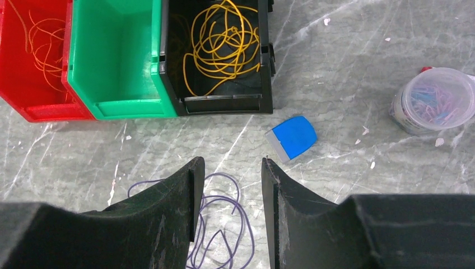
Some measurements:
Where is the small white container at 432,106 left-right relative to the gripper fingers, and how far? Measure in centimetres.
Something like 18.9 centimetres to the right.

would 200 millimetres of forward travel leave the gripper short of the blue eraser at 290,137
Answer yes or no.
no

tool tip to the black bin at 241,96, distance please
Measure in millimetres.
I estimate 142 millimetres.

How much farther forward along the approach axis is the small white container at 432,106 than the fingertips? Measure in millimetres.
Looks like 88 millimetres.

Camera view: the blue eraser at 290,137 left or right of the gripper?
That's right.

